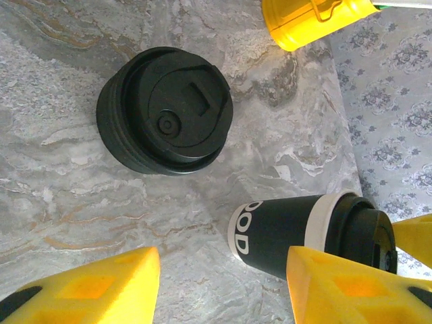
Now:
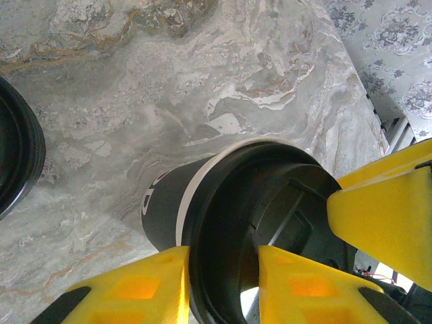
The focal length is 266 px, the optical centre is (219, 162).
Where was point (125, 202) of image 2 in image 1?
[221, 198]
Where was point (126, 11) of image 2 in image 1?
[252, 81]
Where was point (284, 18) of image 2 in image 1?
[326, 118]
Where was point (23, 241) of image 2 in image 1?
[165, 197]
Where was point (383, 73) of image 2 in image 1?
[372, 179]
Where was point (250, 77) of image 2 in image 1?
[302, 148]
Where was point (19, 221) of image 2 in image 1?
[167, 182]
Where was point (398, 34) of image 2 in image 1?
[388, 155]
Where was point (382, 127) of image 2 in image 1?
hidden
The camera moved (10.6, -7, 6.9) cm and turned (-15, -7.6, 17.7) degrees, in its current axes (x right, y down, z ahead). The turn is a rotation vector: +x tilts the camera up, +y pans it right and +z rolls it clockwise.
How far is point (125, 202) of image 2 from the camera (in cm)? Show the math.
Match in image 1: (221, 198)
Lens distortion: small
Without the rotation = (221, 198) rotated by (15, 7.6, -17.7) degrees = (256, 121)
Shift in x = 256 - 125 = 131 px
Pixels from centre = 256 - 219 = 37 px
Depth = (focal length * move right - pixels from centre * move ahead) / shift = (266 * 10.6 - 37 * 6.9) / 131 = (2819.6 - 255.3) / 131 = 2564.3 / 131 = 19.6 cm
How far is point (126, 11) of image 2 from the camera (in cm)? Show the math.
Match in image 1: (252, 81)
Lens distortion: small
Without the rotation = (252, 81) rotated by (15, 7.6, -17.7) degrees = (253, -19)
Shift in x = 253 - 126 = 127 px
Pixels from centre = 253 - 219 = 34 px
Depth = (focal length * move right - pixels from centre * move ahead) / shift = (266 * 10.6 - 34 * 6.9) / 127 = (2819.6 - 234.6) / 127 = 2585 / 127 = 20.4 cm
